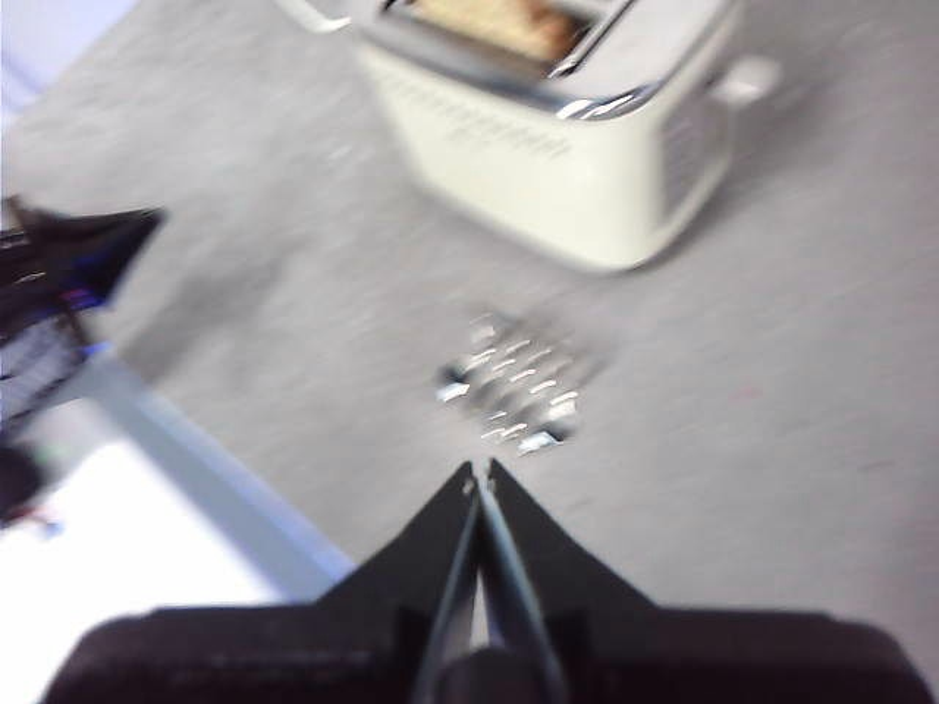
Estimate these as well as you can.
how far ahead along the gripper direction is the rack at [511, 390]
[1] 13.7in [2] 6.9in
[1]

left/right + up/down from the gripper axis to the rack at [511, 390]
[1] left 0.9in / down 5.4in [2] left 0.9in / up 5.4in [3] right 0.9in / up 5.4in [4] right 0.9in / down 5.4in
[4]

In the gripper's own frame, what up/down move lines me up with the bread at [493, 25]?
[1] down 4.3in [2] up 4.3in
[2]

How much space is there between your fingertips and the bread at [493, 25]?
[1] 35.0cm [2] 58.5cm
[1]

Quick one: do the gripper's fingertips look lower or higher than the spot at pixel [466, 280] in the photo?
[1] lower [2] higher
[1]

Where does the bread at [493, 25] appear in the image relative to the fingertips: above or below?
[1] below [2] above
[2]

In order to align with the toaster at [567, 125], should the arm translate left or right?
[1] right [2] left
[1]

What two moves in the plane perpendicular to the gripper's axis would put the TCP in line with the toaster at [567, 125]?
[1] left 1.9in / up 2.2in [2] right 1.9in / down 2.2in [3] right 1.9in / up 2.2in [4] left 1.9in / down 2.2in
[3]

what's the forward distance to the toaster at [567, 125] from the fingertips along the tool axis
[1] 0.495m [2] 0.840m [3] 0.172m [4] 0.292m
[4]

